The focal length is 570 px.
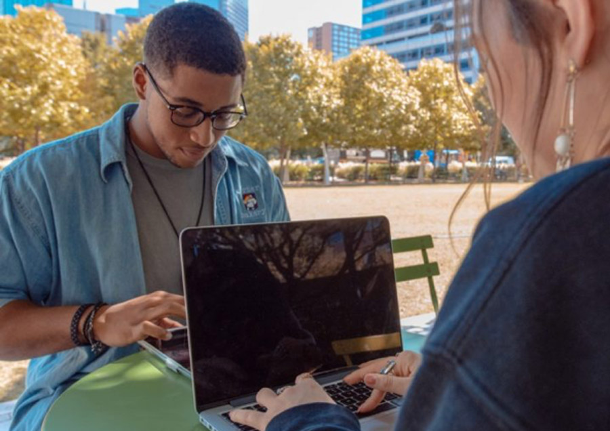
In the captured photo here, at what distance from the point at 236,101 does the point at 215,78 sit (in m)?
0.12

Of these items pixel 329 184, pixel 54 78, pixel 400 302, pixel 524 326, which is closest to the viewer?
pixel 524 326

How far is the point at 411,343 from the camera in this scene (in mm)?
1817

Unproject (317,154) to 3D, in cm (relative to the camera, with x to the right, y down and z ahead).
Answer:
(84, -413, 3847)

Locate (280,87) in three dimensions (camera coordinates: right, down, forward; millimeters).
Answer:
(-821, -4262, 18969)

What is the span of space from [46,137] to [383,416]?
11.5m

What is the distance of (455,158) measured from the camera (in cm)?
3194

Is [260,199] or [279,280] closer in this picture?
[279,280]

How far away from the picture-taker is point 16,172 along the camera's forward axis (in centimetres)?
167

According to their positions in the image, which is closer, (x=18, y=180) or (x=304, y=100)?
(x=18, y=180)

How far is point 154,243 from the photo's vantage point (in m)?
1.85

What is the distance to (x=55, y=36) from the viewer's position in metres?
10.5

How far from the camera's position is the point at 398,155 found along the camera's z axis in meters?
31.6

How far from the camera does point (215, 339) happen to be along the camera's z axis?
1.11 meters

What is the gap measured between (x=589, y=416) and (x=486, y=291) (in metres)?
0.10

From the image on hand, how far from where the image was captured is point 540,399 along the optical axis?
1.23 ft

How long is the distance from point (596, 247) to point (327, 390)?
0.90 metres

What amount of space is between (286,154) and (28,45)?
549 inches

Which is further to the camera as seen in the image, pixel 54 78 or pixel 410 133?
pixel 410 133

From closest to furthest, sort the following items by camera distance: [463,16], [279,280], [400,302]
[463,16] → [279,280] → [400,302]

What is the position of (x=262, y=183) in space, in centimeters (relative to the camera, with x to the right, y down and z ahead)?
(-16, -12, 214)

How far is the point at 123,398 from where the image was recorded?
4.18ft

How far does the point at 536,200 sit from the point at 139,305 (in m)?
1.21
